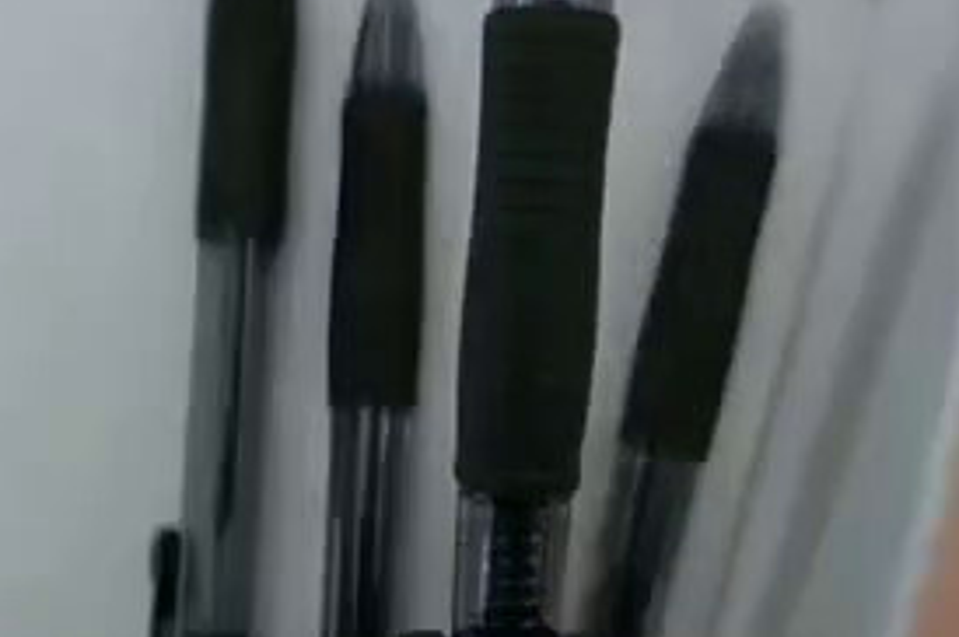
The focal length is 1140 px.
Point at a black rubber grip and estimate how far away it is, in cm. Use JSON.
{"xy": [551, 43], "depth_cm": 9.4}
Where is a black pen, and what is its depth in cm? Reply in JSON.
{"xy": [201, 565], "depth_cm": 15.1}
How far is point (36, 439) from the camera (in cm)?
15.4
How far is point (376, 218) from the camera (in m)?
0.147
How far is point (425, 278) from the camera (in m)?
0.150
